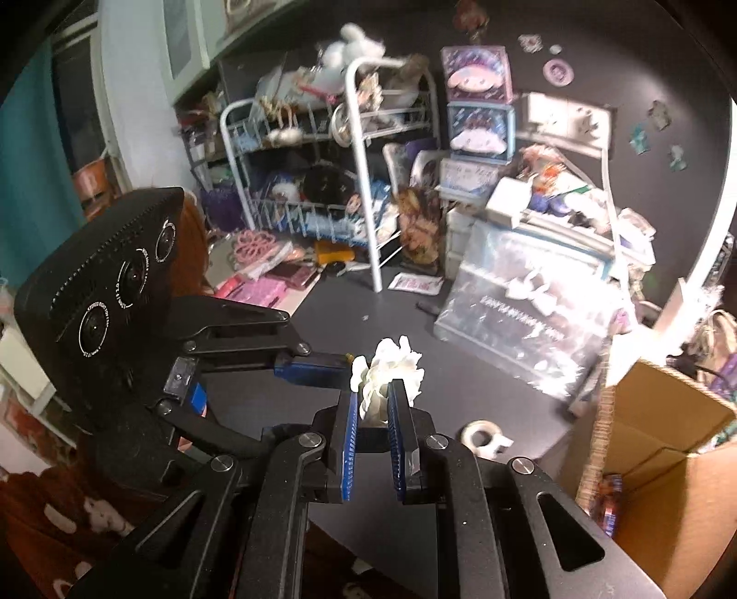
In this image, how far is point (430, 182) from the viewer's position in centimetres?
42.2

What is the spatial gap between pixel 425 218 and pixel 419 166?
0.090m

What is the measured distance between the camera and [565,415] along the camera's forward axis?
0.264m

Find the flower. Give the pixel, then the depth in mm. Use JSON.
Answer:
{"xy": [389, 369], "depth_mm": 129}

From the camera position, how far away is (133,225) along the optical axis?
70 mm

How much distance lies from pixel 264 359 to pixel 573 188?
1.624 ft

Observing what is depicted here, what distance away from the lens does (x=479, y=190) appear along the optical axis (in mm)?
361

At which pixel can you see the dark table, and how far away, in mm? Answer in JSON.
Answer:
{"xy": [461, 360], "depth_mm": 354}

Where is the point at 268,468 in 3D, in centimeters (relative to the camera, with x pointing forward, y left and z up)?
(6.2, 2.6, -4.0)

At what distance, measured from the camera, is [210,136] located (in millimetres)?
650

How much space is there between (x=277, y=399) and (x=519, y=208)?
1.297 feet

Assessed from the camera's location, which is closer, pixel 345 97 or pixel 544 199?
pixel 345 97

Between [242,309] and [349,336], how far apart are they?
0.263 m

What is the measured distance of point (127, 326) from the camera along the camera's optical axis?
0.266ft

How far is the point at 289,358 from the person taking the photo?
0.140m

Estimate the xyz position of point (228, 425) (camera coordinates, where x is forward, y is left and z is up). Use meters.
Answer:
(0.318, 0.181, -0.144)

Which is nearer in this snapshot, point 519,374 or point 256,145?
point 519,374

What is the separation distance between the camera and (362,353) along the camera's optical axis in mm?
384

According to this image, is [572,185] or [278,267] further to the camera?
[278,267]
